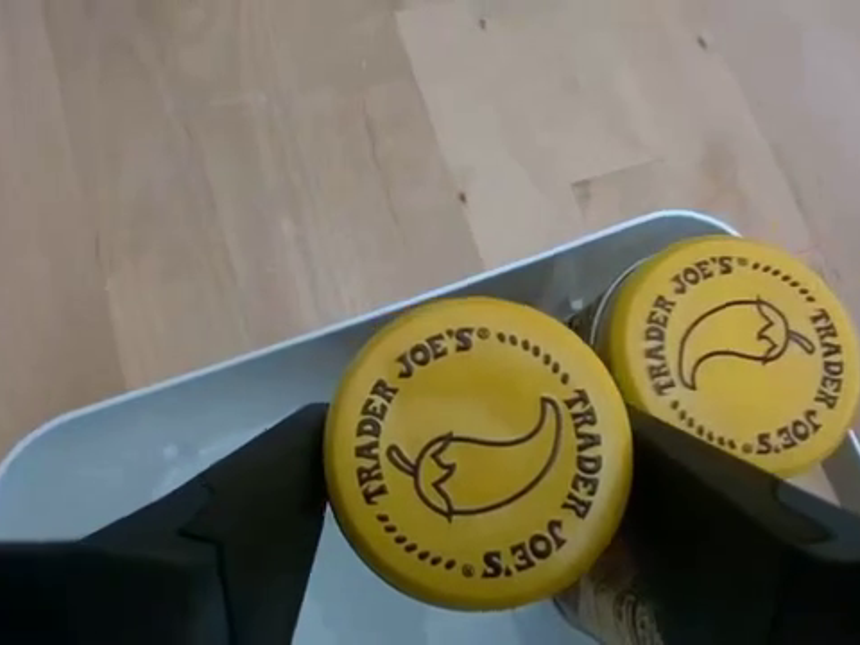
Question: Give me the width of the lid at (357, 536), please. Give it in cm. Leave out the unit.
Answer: 4.6

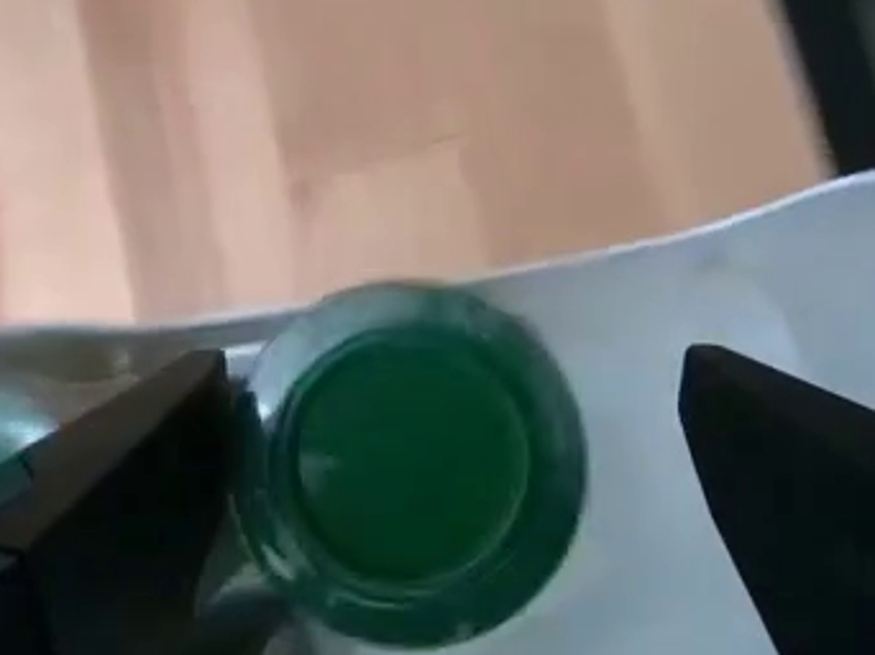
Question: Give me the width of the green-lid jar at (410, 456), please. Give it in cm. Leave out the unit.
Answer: 4.2

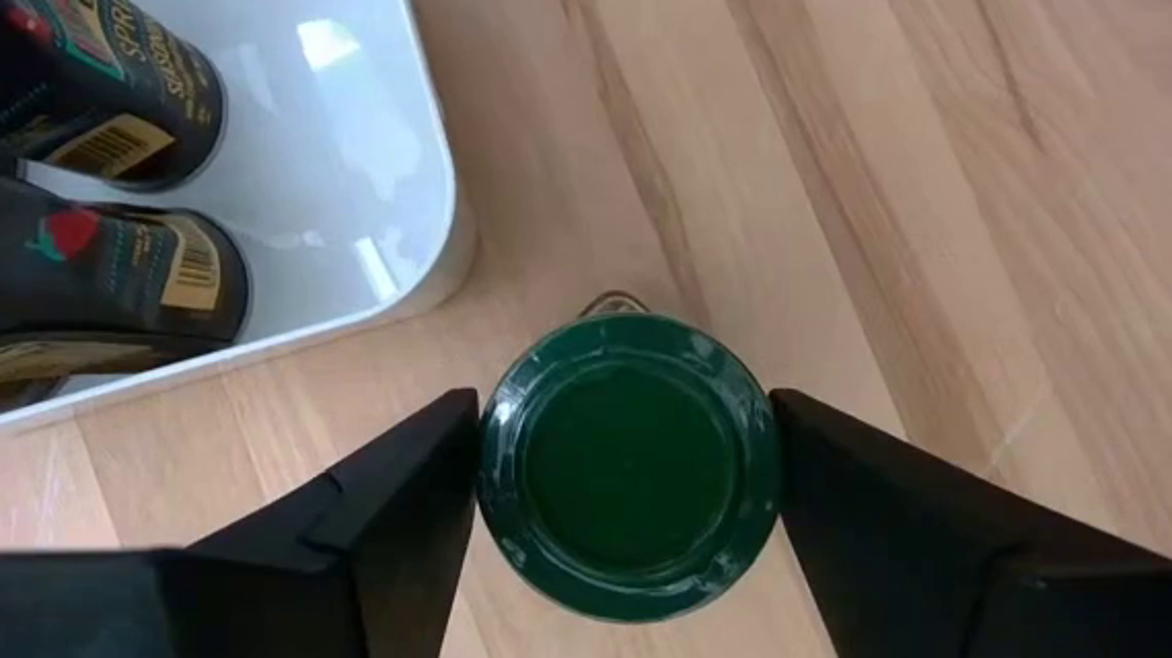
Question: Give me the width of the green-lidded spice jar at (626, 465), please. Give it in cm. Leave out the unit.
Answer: 4.2

